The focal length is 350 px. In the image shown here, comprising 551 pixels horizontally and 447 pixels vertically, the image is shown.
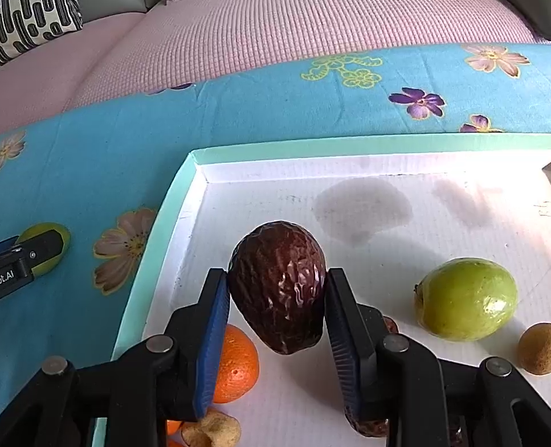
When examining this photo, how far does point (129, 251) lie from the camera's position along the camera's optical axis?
23.0 cm

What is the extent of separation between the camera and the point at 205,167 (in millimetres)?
236

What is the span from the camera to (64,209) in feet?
0.882

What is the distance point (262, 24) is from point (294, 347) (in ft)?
1.394

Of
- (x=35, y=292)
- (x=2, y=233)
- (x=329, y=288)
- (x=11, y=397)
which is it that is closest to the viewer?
(x=329, y=288)

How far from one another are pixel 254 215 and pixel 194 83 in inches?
8.29

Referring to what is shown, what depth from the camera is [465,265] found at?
0.450ft

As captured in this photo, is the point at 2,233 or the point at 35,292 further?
the point at 2,233

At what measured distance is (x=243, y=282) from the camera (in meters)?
0.111

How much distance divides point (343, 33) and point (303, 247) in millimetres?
358

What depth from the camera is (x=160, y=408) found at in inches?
2.52

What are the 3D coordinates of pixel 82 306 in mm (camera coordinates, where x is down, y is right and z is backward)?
(59, -130, -208)

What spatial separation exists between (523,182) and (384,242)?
0.114 m

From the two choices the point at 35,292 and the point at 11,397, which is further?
the point at 35,292

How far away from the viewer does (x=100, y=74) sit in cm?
45.4

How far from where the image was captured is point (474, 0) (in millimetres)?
374

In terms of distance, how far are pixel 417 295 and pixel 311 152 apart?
4.44 inches

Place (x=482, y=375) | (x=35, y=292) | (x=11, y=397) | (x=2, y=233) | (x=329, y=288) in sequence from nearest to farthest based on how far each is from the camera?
(x=482, y=375)
(x=329, y=288)
(x=11, y=397)
(x=35, y=292)
(x=2, y=233)

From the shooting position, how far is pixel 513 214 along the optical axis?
0.602ft

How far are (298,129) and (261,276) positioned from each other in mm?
186

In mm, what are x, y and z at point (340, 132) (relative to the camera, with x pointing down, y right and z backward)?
(-68, 50, -257)

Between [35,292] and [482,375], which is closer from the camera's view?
[482,375]

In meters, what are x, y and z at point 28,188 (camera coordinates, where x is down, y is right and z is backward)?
(-0.030, -0.258, -0.298)
